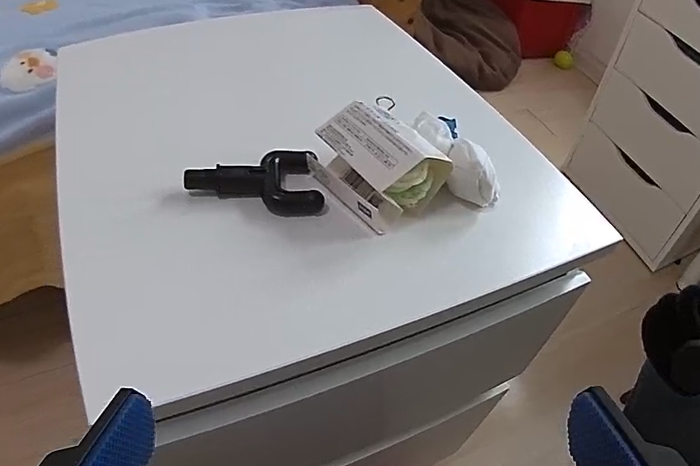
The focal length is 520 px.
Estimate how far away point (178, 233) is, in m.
0.279
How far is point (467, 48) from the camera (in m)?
1.403
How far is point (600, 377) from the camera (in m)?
0.839
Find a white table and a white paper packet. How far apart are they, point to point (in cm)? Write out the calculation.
White table: at (222, 274), depth ≈ 26.5 cm
White paper packet: at (368, 157), depth ≈ 28.4 cm
Offset across the image ≈ 10.0 cm
Depth offset = 28.4 − 26.5 = 1.9 cm
Distance = √(offset across the image² + depth offset²) = √(10.0² + 1.9²) = 10.2 cm
